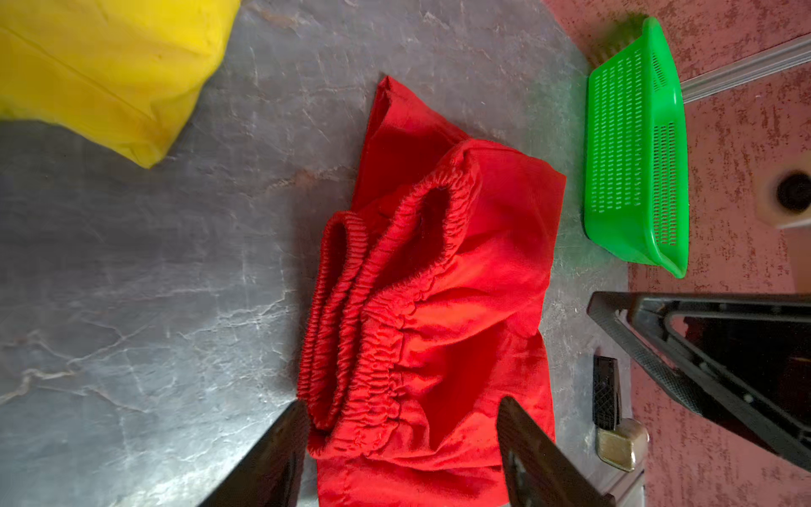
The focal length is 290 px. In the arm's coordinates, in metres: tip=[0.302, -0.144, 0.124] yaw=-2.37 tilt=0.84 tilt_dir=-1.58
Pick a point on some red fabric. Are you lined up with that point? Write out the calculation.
Red fabric: at (423, 342)
Where the gripper would land if lowered straight down: (301, 357)
Gap right in the picture ≈ 0.082 m
Gap up in the picture ≈ 0.000 m
Picture right, in the arm's axes = (cos(yaw), sin(yaw)) = (cos(-2.37), sin(-2.37)) = (-0.717, -0.697)
Picture up, in the arm's axes = (-sin(yaw), cos(yaw)) = (0.697, -0.717)
Move = gap right × picture right + gap up × picture up = 0.082 × (-0.717, -0.697) + 0.000 × (0.697, -0.717) = (-0.059, -0.057) m
Target = tip + move = (0.302, -0.144) + (-0.059, -0.057) = (0.243, -0.201) m
Length of the move = √((-0.059)² + (-0.057)²) = 0.082 m
Lined up (within 0.02 m)? 0.082 ≥ 0.02, so no
